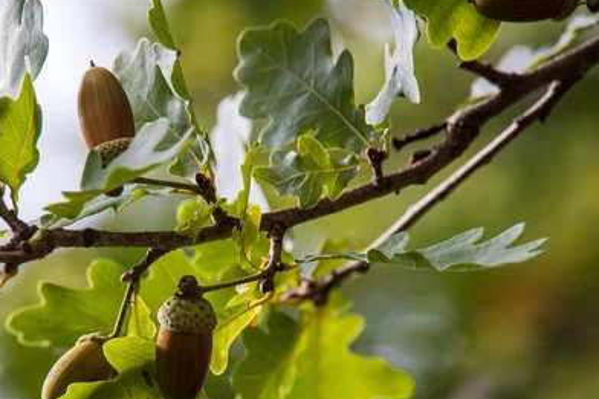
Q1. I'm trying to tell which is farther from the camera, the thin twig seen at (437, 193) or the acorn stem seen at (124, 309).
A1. The thin twig is farther.

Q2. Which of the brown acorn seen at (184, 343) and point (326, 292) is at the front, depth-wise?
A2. The closer one is the brown acorn seen at (184, 343).

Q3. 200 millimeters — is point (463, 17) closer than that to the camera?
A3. No.

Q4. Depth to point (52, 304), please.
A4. I'd say 409 millimeters.

